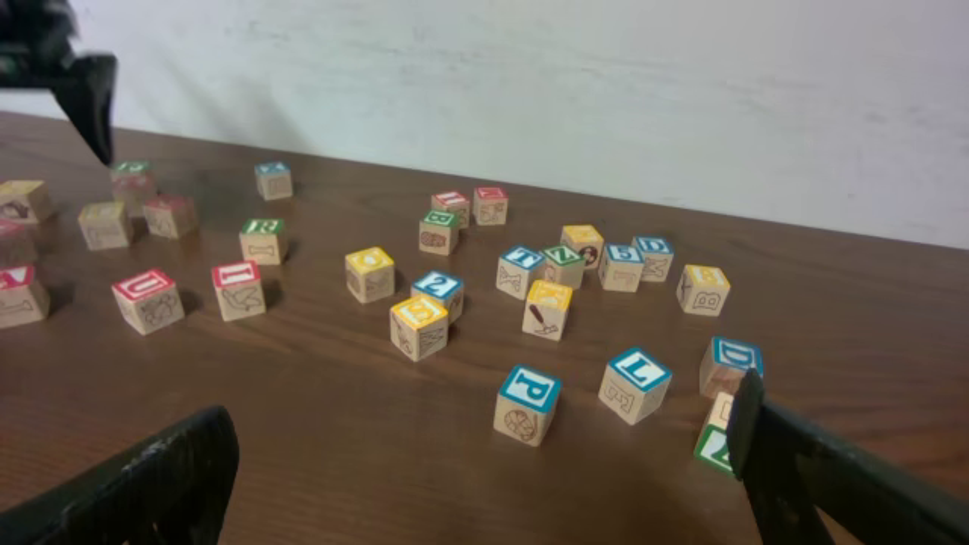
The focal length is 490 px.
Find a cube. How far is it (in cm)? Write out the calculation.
Pixel: (638, 379)
Opposite edges: (608, 363), (659, 406)
Size in the image = √((659 - 608)² + (406 - 363)²) = 67 px
Real size ≈ 4.4 cm
Distance = focal length × real size / size in the image = 490 × 4.4 / 67 = 32.2 cm
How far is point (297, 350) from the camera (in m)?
0.34
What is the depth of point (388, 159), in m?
0.64
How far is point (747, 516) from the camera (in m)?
0.26
